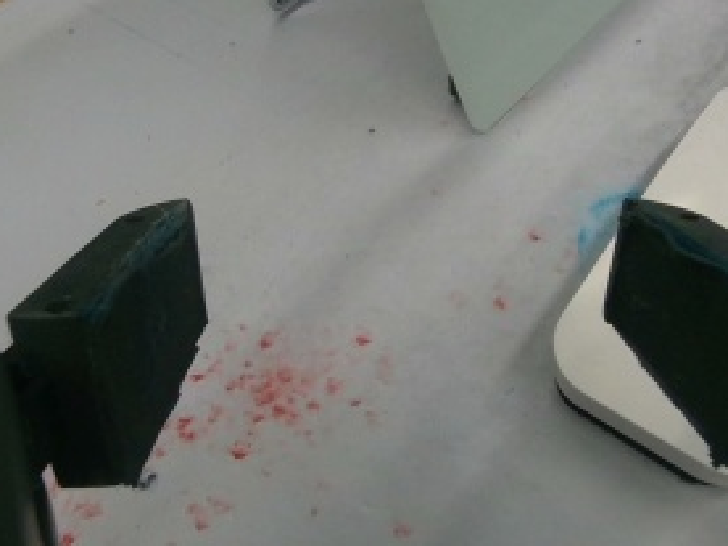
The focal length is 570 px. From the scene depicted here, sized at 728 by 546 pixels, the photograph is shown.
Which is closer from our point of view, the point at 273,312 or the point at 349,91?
the point at 273,312

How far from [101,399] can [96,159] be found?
0.213m

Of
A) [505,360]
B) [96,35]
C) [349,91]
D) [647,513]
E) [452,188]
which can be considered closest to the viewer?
[647,513]

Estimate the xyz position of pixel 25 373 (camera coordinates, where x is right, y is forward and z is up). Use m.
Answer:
(-0.043, 0.073, -0.013)

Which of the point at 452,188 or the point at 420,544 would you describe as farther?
the point at 452,188

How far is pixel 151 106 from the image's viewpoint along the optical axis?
27.2 centimetres

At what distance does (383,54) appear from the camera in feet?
0.871

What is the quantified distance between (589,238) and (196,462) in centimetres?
14.4

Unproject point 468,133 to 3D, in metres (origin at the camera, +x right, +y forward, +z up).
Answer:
(0.042, 0.229, 0.056)

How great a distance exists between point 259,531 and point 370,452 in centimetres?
3.7

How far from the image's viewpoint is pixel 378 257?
0.202 meters

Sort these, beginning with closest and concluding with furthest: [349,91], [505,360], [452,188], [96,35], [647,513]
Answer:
[647,513], [505,360], [452,188], [349,91], [96,35]

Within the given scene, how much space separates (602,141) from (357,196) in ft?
0.313

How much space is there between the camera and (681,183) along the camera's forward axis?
18.0cm

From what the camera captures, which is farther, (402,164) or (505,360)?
(402,164)

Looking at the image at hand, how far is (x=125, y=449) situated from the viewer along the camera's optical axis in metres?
0.077

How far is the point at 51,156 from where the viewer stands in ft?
0.862

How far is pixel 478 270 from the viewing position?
0.629 feet

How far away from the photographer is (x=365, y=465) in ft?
0.531

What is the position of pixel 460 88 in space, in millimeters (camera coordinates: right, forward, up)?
(36, 214, 69)

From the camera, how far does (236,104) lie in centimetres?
26.2

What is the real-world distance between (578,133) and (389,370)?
0.120 meters

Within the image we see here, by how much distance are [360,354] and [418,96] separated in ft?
0.403
